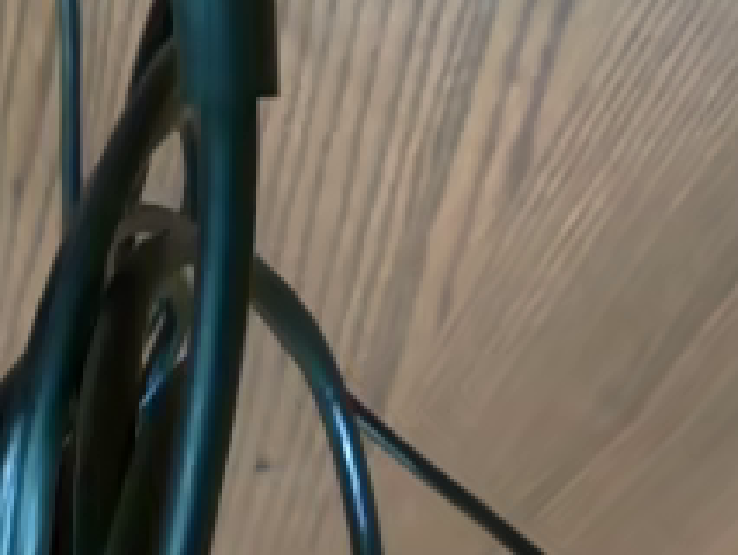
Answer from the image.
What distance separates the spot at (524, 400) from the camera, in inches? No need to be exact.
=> 19
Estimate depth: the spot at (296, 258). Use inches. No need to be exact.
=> 16
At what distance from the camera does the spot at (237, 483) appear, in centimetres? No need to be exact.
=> 53
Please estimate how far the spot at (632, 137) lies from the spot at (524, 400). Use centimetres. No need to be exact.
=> 15
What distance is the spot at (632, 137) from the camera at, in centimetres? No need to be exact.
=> 38
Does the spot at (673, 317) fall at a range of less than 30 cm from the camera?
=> No.
